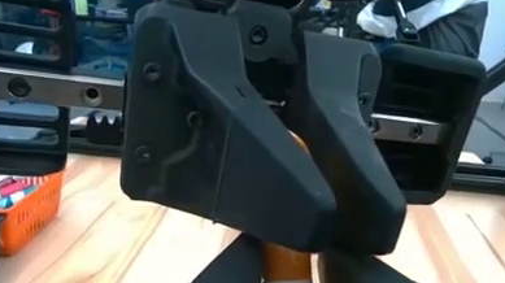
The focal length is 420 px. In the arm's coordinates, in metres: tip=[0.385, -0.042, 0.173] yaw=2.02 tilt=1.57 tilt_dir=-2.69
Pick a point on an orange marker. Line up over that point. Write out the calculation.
Orange marker: pixel (287, 266)
Where the gripper would land: (293, 251)
Gap right in the image ≈ -0.003 m
Gap up in the image ≈ -0.015 m
Image right, in the arm's axes = (cos(yaw), sin(yaw)) = (cos(2.02), sin(2.02)) = (-0.434, 0.901)
Image up, in the arm's axes = (-sin(yaw), cos(yaw)) = (-0.901, -0.434)
Move = gap right × image right + gap up × image up = -0.003 × (-0.434, 0.901) + (-0.015) × (-0.901, -0.434) = (0.015, 0.004) m
New position = tip + move = (0.385, -0.042) + (0.015, 0.004) = (0.400, -0.038) m
Distance to move = √(0.015² + 0.004²) = 0.016 m
Already lined up (within 0.02 m)? 0.016 < 0.02, so yes
